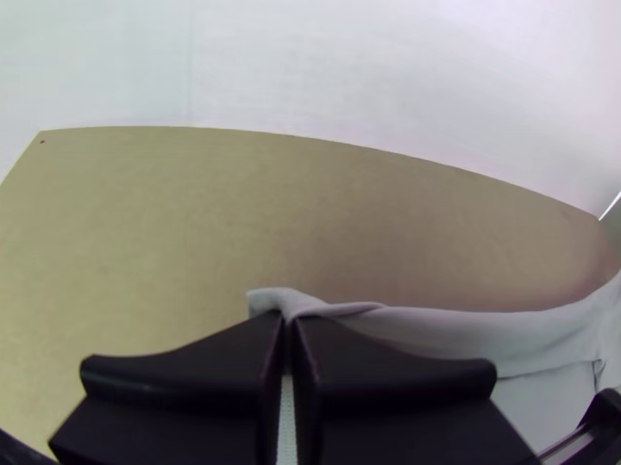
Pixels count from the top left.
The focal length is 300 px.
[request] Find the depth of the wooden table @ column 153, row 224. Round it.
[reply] around 0.22 metres
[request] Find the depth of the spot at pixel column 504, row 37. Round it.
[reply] around 0.26 metres
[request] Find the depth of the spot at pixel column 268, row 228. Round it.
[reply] around 0.24 metres
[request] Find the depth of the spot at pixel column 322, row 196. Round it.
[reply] around 0.28 metres
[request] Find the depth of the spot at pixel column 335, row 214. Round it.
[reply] around 0.27 metres
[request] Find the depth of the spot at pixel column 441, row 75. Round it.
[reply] around 0.30 metres
